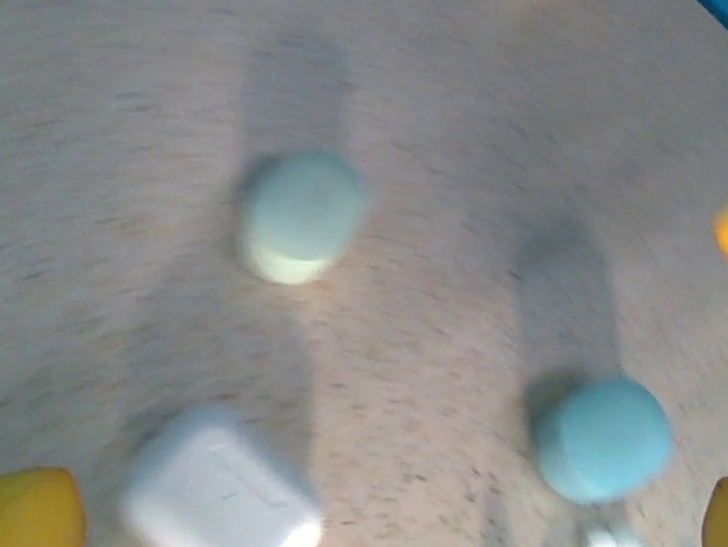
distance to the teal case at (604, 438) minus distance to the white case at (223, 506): 5.5 cm
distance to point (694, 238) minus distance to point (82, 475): 17.1 cm
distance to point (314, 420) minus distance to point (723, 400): -7.7 cm
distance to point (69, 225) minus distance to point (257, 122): -5.8 cm
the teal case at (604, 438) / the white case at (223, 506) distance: 14.5 cm
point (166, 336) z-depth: 23.1 cm
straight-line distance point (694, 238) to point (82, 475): 34.2 cm
